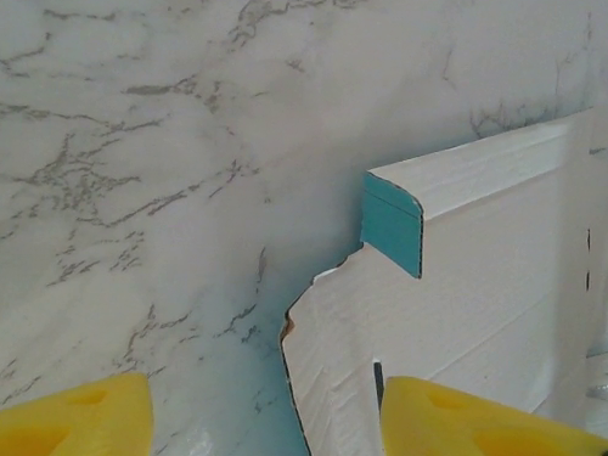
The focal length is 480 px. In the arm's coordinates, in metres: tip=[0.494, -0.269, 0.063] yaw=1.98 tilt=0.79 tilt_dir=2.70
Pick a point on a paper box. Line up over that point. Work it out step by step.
Paper box: at (496, 269)
Going straight down, the gripper lands at: (167, 354)
Error right in the image ≈ 0.174 m
Error up in the image ≈ 0.019 m
Image right, in the arm's axes = (cos(yaw), sin(yaw)) = (cos(1.98), sin(1.98)) = (-0.398, 0.917)
Image up, in the arm's axes = (-sin(yaw), cos(yaw)) = (-0.917, -0.398)
Move = error right × image right + error up × image up = 0.174 × (-0.398, 0.917) + 0.019 × (-0.917, -0.398) = (-0.087, 0.152) m
New position = tip + move = (0.494, -0.269) + (-0.087, 0.152) = (0.407, -0.117) m
Distance to move = √((-0.087)² + 0.152²) = 0.175 m
Already lined up (within 0.02 m)? 0.175 ≥ 0.02, so no
